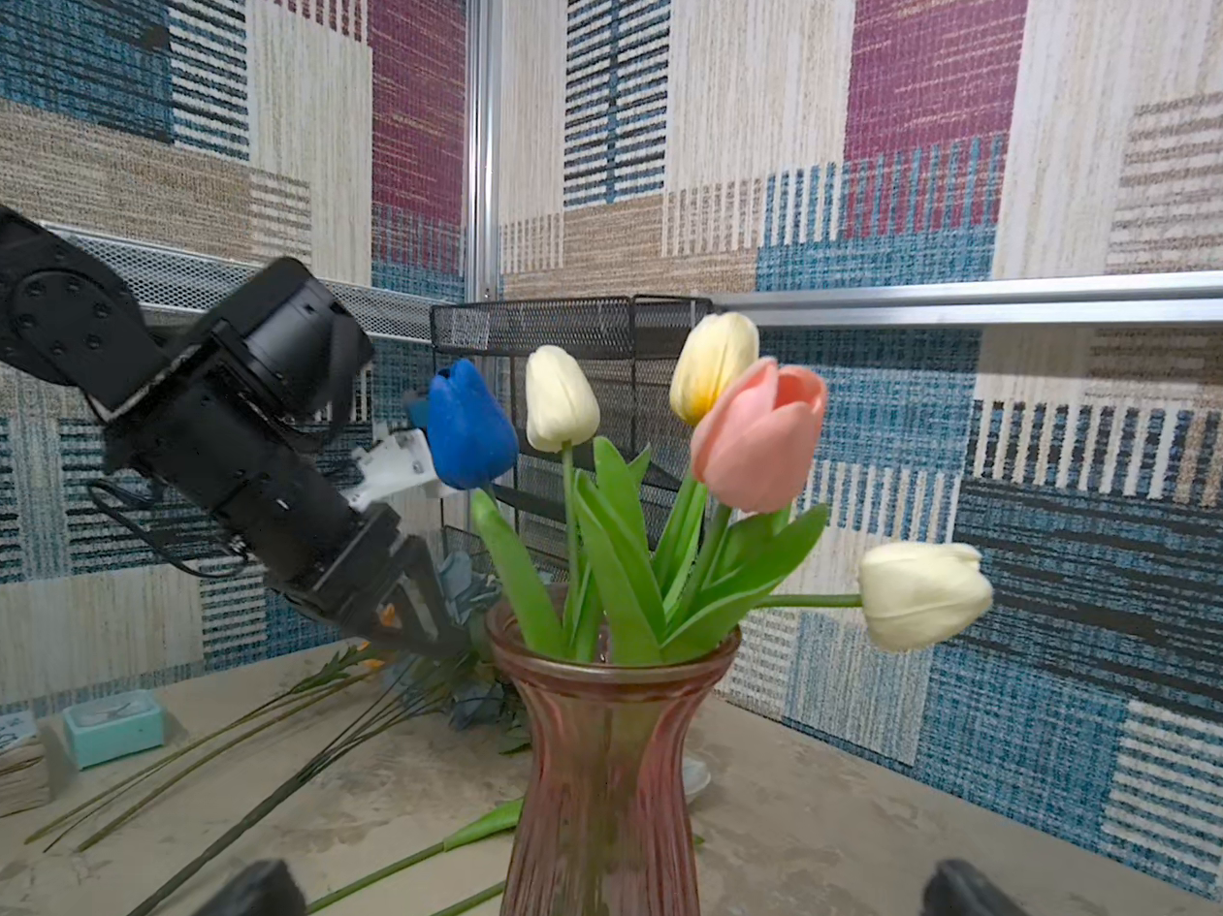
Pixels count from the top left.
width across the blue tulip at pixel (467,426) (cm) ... 3.1
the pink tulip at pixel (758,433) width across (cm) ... 3.1
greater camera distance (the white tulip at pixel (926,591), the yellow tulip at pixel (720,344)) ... yellow tulip
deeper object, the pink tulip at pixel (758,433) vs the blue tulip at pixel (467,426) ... blue tulip
